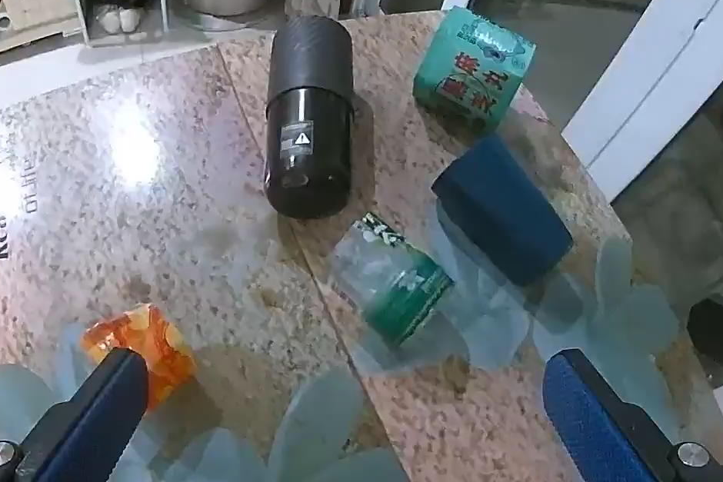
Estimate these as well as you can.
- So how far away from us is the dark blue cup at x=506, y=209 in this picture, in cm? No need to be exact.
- 36 centimetres
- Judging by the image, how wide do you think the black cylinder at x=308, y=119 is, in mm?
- 70 millimetres
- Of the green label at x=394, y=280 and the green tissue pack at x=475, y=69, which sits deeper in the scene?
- the green tissue pack
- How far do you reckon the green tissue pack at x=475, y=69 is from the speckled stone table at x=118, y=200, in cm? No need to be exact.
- 33 centimetres
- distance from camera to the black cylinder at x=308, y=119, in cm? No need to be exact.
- 35 centimetres
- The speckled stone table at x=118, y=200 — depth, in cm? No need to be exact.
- 37 centimetres
